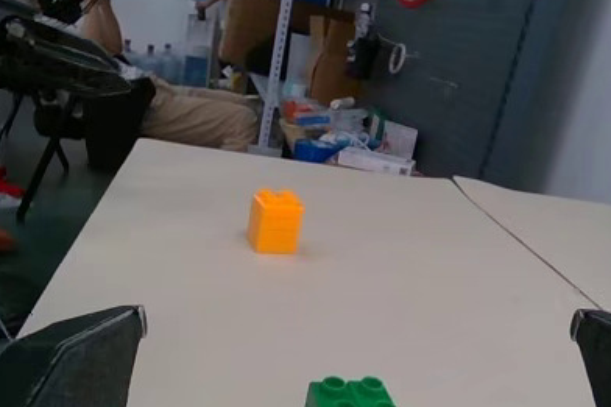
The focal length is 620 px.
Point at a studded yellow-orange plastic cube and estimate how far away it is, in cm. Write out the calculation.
Pixel: (276, 211)
Opposite edges: (271, 253), (280, 192)
Size in pixels = √((280 − 271)² + (253 − 192)²) = 62 px
True size ≈ 4.6 cm
Distance from the camera = focal length × true size ÷ size in pixels = 620 × 4.6 ÷ 62 = 46.0 cm
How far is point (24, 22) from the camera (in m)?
0.396
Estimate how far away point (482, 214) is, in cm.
67.8
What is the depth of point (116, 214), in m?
0.470
